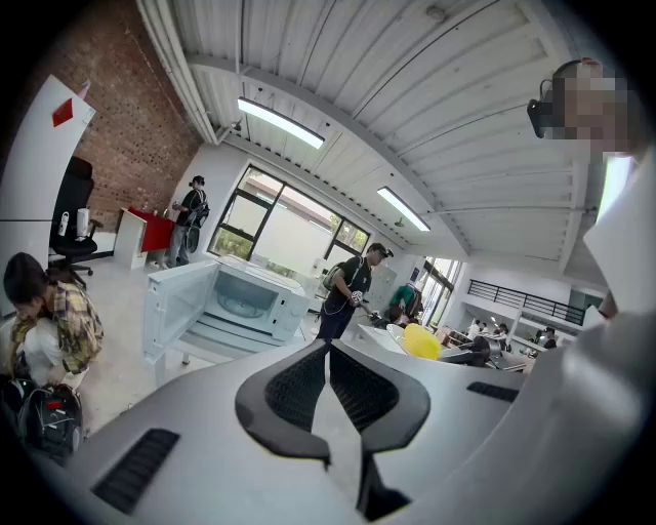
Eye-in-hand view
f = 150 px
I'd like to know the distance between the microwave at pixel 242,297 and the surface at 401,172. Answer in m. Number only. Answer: 2.24
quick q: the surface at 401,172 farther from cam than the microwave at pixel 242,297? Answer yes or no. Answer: yes
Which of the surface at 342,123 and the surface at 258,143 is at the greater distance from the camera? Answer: surface at 258,143
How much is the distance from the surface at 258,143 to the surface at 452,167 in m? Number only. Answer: 3.50
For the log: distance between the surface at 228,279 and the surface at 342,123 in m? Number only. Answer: 1.94
